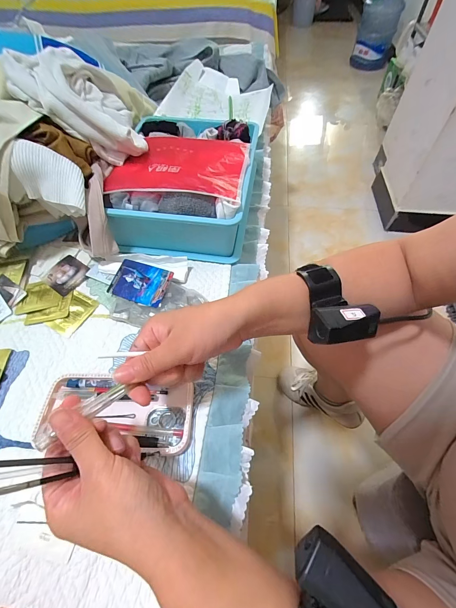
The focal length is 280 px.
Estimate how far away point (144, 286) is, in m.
0.407
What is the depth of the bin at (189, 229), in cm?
50.5
